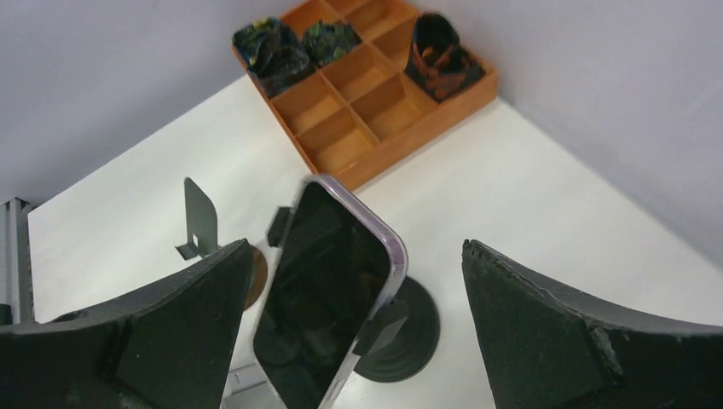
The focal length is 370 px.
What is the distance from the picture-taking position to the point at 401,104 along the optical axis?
20.52 inches

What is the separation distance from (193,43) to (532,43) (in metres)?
0.525

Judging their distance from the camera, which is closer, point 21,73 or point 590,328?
point 590,328

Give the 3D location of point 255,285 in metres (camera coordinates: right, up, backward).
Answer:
(-0.126, -0.097, -0.445)

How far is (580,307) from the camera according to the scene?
7.9 cm

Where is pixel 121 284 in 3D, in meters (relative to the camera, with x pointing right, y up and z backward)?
(-0.326, -0.107, -0.501)

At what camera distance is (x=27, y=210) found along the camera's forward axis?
64.0 centimetres

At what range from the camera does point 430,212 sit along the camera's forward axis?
0.439 metres

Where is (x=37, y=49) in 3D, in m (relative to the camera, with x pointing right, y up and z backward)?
(-0.455, 0.221, -0.518)

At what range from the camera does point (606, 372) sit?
62 mm

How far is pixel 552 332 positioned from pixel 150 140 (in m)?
0.691

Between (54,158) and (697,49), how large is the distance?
0.858 meters

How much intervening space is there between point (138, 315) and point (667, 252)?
448mm

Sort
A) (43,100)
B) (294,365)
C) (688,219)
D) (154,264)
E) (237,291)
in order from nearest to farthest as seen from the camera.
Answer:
1. (237,291)
2. (294,365)
3. (688,219)
4. (154,264)
5. (43,100)

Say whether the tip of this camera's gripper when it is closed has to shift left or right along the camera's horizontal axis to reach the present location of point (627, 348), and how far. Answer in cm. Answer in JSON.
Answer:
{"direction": "right", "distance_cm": 4.4}

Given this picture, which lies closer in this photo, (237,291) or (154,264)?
(237,291)

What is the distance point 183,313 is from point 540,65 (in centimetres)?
44.3

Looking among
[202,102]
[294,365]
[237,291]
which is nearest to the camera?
[237,291]

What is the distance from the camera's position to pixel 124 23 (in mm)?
546

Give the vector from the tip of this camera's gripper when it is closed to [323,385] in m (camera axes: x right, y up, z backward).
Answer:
(-0.018, -0.083, -0.053)

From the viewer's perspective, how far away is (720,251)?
34.2cm

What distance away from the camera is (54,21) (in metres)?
0.505

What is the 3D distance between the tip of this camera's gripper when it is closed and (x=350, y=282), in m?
0.037

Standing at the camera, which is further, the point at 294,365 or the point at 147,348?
the point at 294,365

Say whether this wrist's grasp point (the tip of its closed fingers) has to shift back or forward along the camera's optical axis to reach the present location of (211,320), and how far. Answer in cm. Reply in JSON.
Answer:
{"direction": "back", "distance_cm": 4.2}

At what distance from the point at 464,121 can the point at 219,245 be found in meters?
0.365

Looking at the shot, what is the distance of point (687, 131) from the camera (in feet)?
1.005
